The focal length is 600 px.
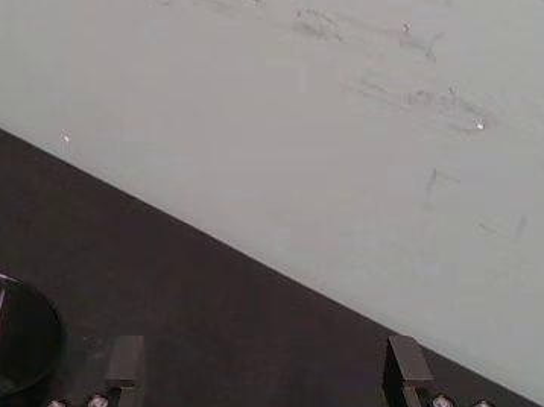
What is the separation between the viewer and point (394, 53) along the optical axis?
37.1 cm

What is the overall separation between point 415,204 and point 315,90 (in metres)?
0.101

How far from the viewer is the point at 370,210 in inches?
16.28

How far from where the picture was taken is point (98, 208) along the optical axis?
0.423 meters

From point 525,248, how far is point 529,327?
5.9 cm

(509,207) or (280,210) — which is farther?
(280,210)

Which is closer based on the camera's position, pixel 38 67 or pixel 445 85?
pixel 445 85

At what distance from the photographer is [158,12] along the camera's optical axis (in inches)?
15.65

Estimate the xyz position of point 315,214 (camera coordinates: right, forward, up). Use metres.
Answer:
(0.030, 0.424, -0.008)

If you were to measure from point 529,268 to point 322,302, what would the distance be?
0.139m

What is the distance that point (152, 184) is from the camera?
0.447m

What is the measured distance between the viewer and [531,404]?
419mm

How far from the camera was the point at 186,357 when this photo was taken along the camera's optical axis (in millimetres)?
336

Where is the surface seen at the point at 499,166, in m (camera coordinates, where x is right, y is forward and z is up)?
(0.142, 0.381, 0.024)

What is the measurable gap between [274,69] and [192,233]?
13.6 cm

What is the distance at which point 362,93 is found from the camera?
0.384 m

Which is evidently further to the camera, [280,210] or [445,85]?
[280,210]

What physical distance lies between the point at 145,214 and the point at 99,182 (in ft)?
0.154

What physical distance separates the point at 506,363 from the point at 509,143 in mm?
161

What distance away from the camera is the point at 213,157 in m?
0.427

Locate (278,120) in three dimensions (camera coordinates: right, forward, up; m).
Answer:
(0.004, 0.405, 0.056)
